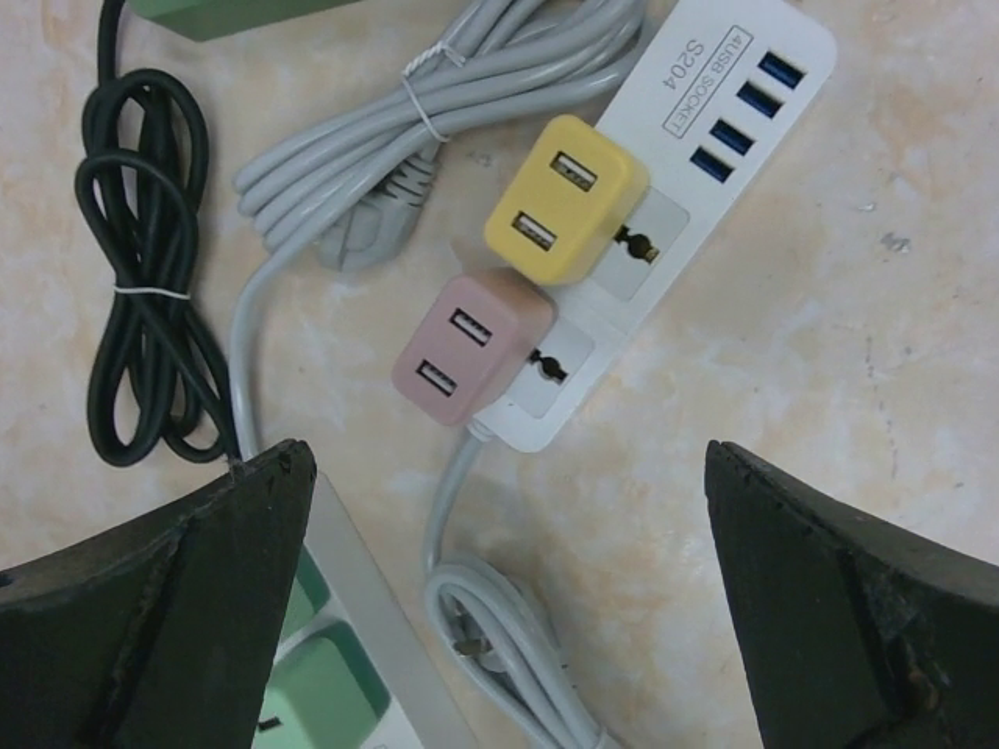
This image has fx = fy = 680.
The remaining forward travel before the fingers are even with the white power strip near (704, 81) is 0.111 m.
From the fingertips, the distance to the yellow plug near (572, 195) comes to 0.069 m.
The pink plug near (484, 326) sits 0.048 m from the gripper's fingertips.
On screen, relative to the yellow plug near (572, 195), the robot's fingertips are lower.
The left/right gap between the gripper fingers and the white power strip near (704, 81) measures 0.058 m to the right.
